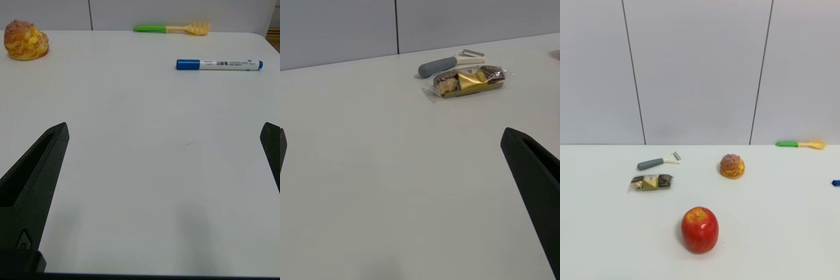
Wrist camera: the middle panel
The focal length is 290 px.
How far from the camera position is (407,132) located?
379mm

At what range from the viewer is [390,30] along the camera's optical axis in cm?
60.2

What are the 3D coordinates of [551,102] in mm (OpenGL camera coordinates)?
(180, 52, -434)

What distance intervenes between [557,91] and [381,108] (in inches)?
10.30

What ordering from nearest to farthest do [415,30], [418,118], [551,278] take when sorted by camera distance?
[551,278]
[418,118]
[415,30]

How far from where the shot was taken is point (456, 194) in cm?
28.7

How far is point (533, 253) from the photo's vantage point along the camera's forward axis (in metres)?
0.23

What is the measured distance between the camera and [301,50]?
22.61 inches

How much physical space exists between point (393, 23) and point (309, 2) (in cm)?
17.2

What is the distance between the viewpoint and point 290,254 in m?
0.23

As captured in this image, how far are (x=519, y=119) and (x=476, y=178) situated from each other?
13.6 cm

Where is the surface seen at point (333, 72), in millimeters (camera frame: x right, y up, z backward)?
(-175, 137, -565)

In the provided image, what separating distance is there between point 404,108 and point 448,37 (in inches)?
11.35

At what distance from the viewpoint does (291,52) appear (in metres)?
0.57

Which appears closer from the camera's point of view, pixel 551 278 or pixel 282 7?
pixel 551 278

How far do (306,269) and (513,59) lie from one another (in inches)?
20.38

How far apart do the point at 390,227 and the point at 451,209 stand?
60mm

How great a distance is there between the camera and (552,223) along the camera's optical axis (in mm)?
95

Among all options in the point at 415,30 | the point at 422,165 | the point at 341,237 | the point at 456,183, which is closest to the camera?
the point at 341,237

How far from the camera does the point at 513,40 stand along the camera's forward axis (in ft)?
2.20

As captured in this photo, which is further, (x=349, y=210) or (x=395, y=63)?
(x=395, y=63)

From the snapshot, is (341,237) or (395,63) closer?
(341,237)

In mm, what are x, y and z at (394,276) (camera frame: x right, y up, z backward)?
(-20, -106, -217)
